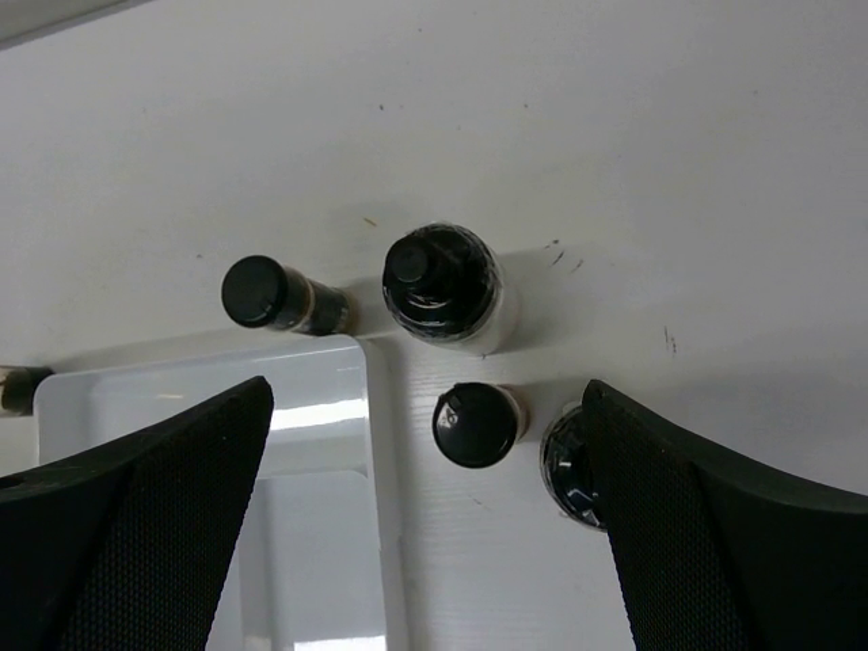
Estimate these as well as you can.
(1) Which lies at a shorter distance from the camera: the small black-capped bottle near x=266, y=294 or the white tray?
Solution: the small black-capped bottle
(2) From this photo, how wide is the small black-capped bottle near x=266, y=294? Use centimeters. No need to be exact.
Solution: about 3 cm
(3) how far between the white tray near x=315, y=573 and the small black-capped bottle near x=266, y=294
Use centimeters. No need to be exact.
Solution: about 20 cm
